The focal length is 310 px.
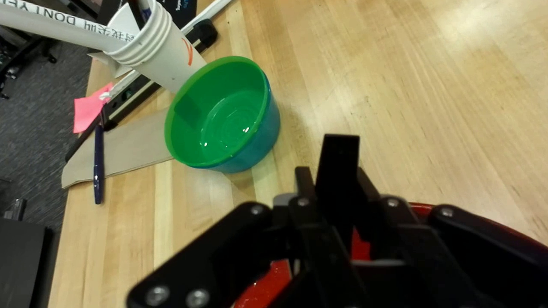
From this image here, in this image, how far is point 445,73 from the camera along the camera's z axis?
265 millimetres

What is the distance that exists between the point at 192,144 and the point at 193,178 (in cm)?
4.4

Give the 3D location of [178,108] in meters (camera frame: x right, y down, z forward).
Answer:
(-0.102, -0.049, 0.335)

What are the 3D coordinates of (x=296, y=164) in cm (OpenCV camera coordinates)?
(2.1, 1.0, 30.3)

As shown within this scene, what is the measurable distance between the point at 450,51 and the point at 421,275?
252 mm

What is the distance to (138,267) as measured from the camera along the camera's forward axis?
34.9 centimetres

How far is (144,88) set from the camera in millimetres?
447

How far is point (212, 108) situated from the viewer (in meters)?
0.356

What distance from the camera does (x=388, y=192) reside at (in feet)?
0.827

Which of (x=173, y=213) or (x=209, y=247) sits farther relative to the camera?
(x=173, y=213)

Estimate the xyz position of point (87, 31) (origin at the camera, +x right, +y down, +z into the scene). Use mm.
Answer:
(-176, -116, 298)

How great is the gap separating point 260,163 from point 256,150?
0.032 meters

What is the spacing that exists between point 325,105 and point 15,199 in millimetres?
2856

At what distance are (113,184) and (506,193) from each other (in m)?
0.427

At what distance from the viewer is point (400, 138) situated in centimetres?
26.3

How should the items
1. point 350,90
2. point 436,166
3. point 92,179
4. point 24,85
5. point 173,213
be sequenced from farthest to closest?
point 24,85 → point 92,179 → point 173,213 → point 350,90 → point 436,166

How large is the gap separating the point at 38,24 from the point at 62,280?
1.018ft

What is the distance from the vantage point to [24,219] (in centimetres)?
219.4

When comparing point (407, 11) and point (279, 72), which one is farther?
point (279, 72)

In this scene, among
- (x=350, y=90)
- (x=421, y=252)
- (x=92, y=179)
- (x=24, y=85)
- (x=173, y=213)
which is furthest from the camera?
(x=24, y=85)

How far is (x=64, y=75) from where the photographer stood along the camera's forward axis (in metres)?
2.812

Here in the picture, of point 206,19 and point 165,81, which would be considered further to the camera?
point 206,19

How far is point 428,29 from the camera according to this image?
0.288 metres
